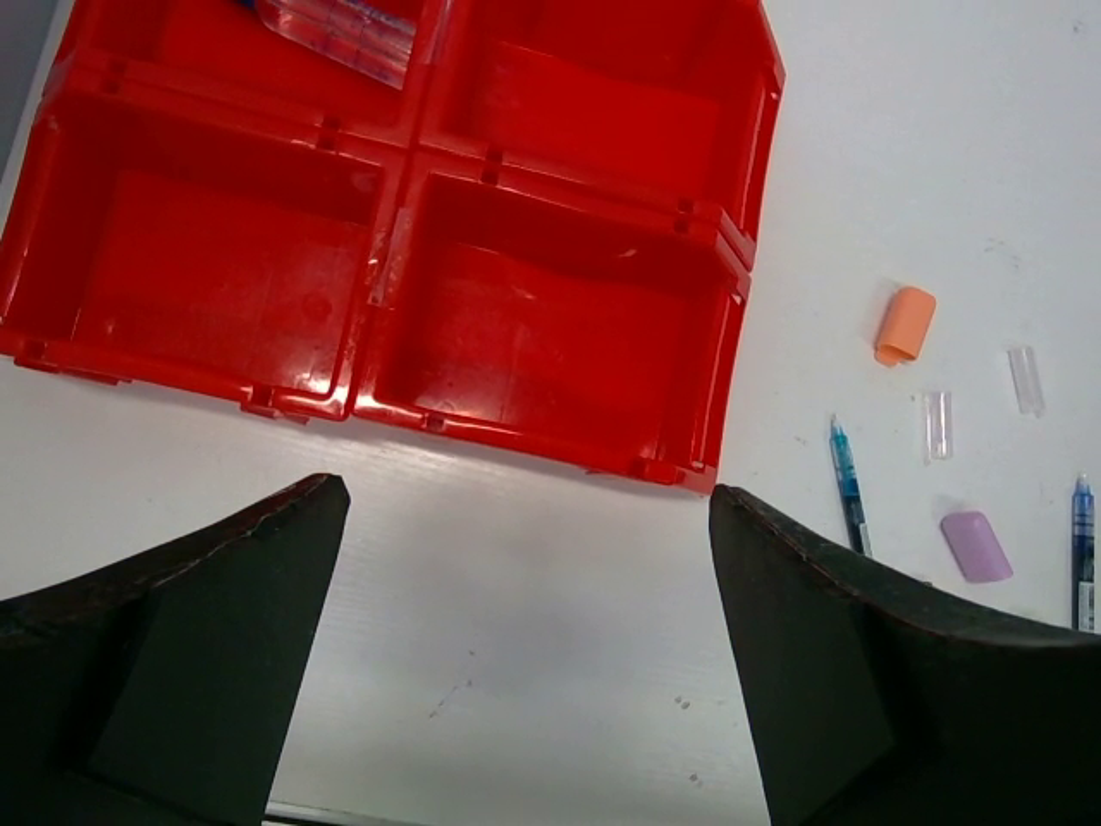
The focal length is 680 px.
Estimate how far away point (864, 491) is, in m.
0.390
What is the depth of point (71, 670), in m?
0.067
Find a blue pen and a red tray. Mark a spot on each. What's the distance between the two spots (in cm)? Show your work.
Blue pen: pixel (838, 443), depth ≈ 38.8 cm
Red tray: pixel (499, 250), depth ≈ 36.3 cm
Difference across the image ≈ 22.0 cm
Depth difference = 38.8 - 36.3 = 2.5 cm
Total distance = sqrt(difference across the image^2 + depth difference^2) = sqrt(22.0^2 + 2.5^2) = 22.1 cm
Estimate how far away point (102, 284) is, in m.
0.339
